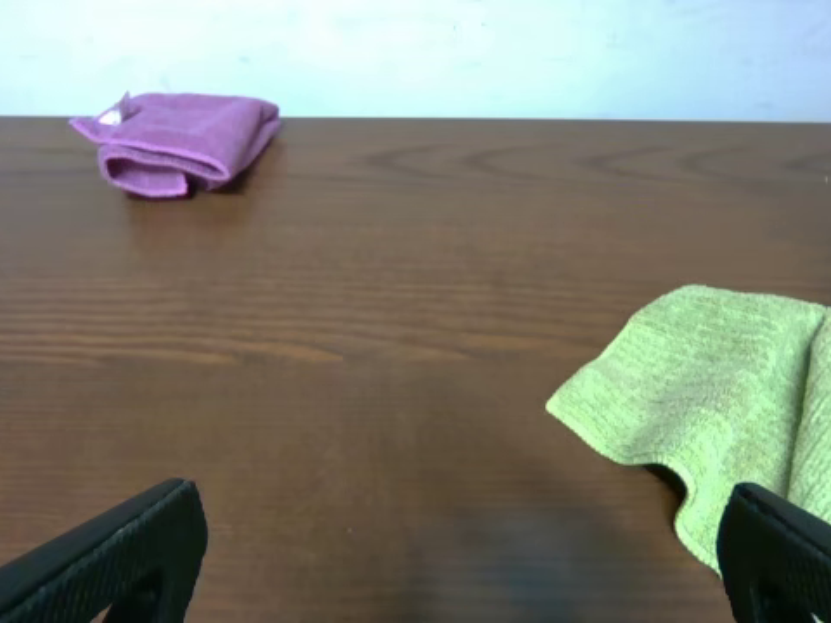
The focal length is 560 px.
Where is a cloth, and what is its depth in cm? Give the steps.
Pixel: (173, 137)
Edges: (99, 145), (265, 145)
Size in pixels = 265 - 99 = 166 px
True size ~ 13.3 cm
Distance from the camera = focal length * true size / size in pixels = 560 * 13.3 / 166 = 44.9 cm
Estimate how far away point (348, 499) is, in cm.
25.7
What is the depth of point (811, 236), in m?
0.44
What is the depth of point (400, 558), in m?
0.24
